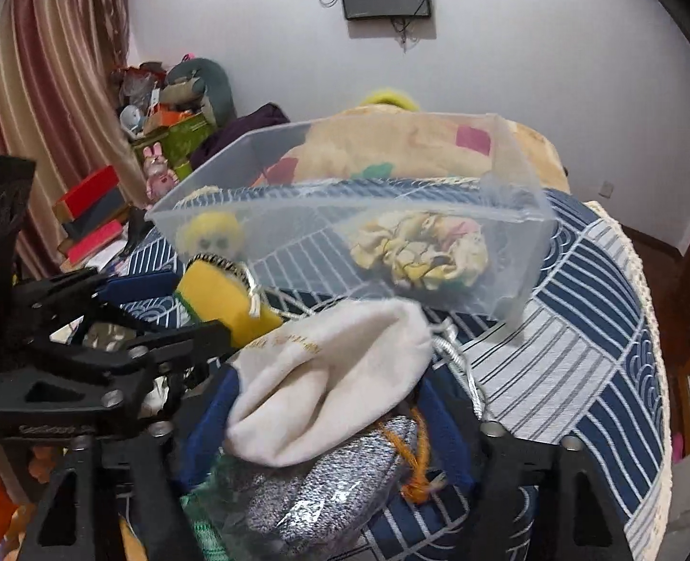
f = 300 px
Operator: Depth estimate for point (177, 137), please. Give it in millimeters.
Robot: Around 1229 mm.
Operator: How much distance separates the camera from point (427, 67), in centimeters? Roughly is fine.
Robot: Around 110 cm.
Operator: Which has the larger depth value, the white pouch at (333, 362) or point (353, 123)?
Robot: Point (353, 123).
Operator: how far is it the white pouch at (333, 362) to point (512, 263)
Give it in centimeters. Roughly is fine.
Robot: Around 9 cm.
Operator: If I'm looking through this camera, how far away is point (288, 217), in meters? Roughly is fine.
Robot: Around 0.15 m.
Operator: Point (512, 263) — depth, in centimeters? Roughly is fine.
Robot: Around 12 cm.
